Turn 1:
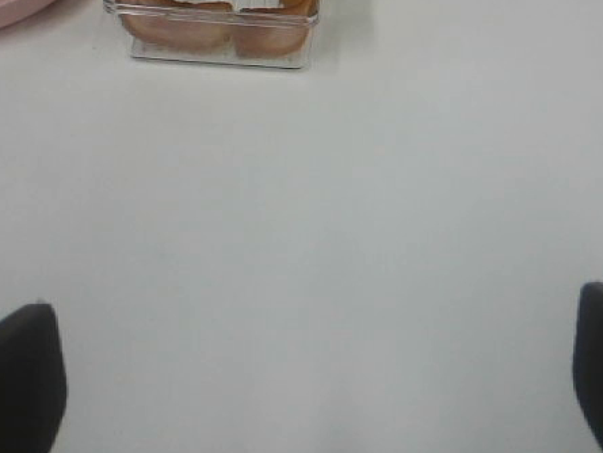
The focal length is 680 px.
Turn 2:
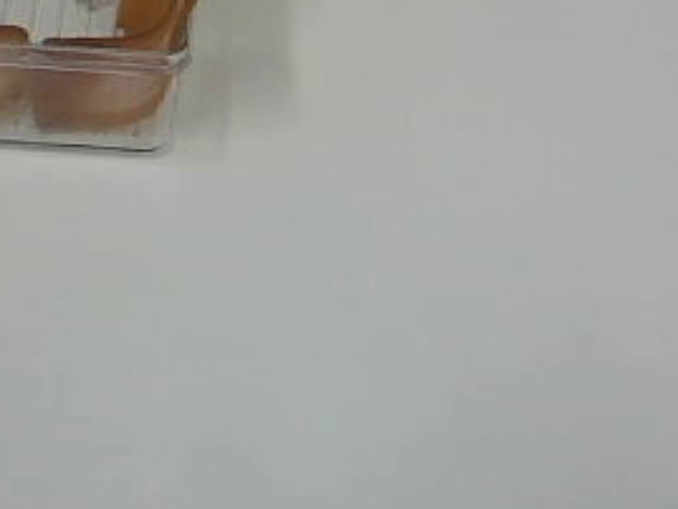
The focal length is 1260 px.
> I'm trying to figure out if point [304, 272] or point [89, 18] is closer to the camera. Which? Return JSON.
{"answer": "point [304, 272]"}
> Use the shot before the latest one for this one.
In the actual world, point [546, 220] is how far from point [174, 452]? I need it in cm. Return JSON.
{"answer_cm": 23.5}
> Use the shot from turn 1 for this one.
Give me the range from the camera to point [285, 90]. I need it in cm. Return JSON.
{"answer_cm": 43.3}
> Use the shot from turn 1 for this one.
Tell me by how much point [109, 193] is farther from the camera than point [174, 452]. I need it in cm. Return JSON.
{"answer_cm": 6.8}
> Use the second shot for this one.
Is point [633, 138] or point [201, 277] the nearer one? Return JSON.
{"answer": "point [201, 277]"}
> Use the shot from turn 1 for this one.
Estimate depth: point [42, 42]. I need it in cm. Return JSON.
{"answer_cm": 44.4}
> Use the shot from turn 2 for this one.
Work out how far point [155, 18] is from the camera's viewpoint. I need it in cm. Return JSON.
{"answer_cm": 46.8}
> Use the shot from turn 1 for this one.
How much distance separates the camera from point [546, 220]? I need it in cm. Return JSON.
{"answer_cm": 39.1}
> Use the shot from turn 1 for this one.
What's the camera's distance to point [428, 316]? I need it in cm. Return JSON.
{"answer_cm": 35.7}
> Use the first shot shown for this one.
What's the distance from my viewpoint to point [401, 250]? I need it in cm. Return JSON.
{"answer_cm": 37.6}
